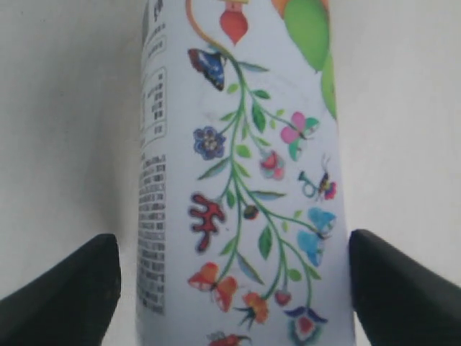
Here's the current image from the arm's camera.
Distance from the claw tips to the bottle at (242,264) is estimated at 1.3 in.
